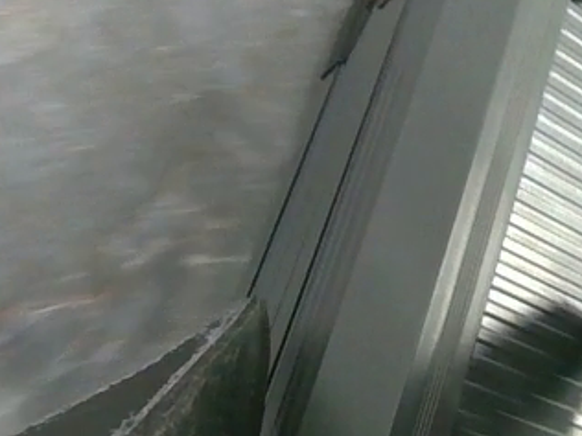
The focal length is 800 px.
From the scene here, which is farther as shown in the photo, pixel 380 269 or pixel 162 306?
pixel 162 306

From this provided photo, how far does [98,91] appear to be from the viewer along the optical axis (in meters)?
0.222

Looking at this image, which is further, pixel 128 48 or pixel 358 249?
pixel 128 48

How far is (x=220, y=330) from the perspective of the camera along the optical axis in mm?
127

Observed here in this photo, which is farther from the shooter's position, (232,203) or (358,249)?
(232,203)

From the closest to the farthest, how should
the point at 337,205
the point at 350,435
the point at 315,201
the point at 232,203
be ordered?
the point at 350,435 → the point at 337,205 → the point at 315,201 → the point at 232,203

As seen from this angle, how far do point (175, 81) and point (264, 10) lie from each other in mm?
35

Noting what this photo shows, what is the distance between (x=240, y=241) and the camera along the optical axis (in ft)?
0.747

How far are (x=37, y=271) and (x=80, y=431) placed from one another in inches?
5.00

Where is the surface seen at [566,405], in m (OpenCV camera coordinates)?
(0.051, 0.035, 0.142)

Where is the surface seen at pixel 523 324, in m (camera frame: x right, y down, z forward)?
(0.042, 0.019, 0.140)

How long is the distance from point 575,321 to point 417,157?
4.5cm

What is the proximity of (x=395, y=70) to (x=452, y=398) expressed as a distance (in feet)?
0.203

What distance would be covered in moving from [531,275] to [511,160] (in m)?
0.023

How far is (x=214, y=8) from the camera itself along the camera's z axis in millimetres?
235

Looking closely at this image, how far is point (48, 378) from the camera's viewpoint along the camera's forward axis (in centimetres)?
20.9

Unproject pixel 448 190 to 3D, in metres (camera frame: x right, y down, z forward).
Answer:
(0.026, -0.005, 0.130)

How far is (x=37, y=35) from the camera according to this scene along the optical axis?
21.9 centimetres

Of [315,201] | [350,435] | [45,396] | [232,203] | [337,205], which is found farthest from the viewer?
[232,203]

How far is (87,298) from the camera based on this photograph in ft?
0.702

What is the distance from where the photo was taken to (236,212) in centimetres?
22.9

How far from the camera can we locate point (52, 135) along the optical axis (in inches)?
8.53

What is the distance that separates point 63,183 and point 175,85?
40mm
